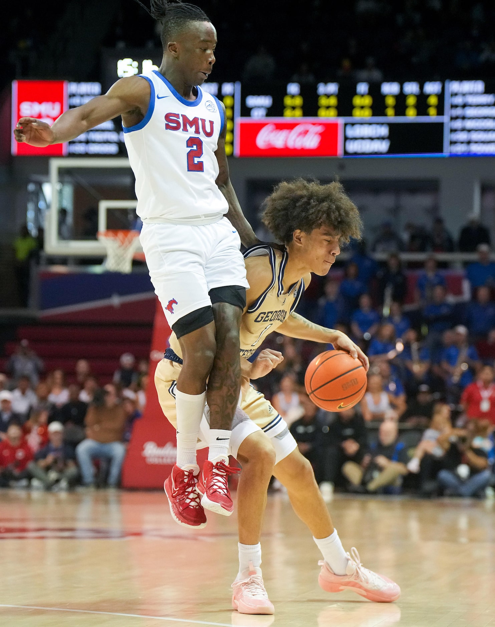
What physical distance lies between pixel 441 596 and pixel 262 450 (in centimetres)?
142

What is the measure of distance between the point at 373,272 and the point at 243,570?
10848 millimetres

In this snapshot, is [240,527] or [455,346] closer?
[240,527]

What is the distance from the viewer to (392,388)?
11.7m

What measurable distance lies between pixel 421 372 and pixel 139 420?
3.90 m

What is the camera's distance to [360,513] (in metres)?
9.05

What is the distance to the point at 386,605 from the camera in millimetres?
4516

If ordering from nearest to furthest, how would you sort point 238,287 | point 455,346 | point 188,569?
point 238,287
point 188,569
point 455,346

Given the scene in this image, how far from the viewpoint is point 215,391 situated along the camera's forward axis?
3.87 meters

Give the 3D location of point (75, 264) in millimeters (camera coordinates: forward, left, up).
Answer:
(17484, 3393, 970)

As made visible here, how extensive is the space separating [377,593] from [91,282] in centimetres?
1293

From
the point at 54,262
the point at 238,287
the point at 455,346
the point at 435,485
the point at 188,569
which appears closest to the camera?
the point at 238,287

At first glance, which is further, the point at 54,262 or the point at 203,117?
the point at 54,262

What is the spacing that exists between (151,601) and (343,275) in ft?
37.0

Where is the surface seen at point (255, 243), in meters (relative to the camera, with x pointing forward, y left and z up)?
(4.37, -0.04, 0.34)

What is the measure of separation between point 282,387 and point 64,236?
3.71 meters

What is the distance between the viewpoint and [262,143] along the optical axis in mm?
12859

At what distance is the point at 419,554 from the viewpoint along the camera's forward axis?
644cm

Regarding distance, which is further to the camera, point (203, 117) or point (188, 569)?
point (188, 569)

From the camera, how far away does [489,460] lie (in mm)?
10633

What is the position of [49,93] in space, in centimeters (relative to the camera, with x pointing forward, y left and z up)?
(1227, 274, 303)

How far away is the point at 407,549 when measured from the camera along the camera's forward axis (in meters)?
6.70

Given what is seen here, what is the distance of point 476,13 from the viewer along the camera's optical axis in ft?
54.9
